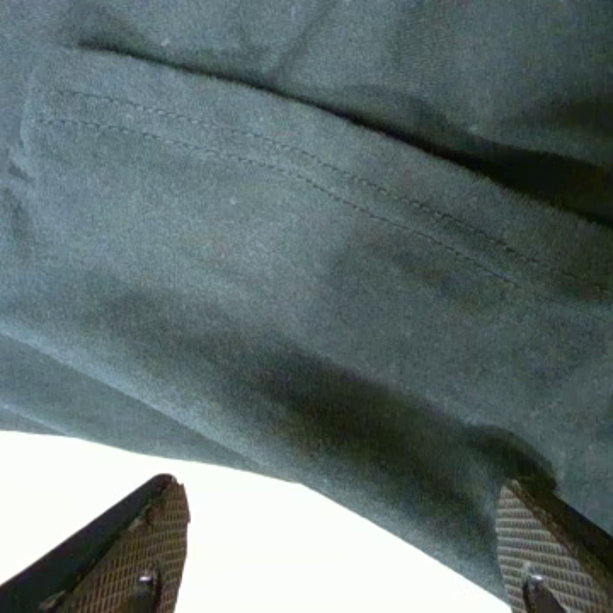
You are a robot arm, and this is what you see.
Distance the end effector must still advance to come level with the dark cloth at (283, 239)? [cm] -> 7.6 cm.
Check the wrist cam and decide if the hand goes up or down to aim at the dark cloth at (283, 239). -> Up.
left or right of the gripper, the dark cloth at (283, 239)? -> Left.
